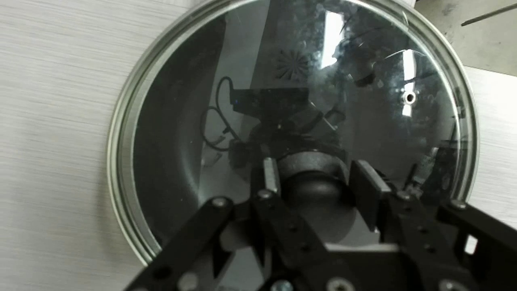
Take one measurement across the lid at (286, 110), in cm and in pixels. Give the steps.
Actual size ≈ 25.6 cm
Endpoints: (109, 145), (464, 75)
Apparent size = √((464 − 109)² + (145 − 75)²) = 362 px
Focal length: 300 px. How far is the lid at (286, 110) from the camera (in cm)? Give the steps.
Distance from the camera = focal length × actual size / apparent size = 300 × 25.6 / 362 = 21.2 cm
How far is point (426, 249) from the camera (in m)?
0.089
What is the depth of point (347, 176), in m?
0.174
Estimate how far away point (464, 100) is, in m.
0.214
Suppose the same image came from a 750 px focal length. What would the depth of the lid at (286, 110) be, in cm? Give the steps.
Distance from the camera = focal length × actual size / apparent size = 750 × 25.6 / 362 = 53.0 cm
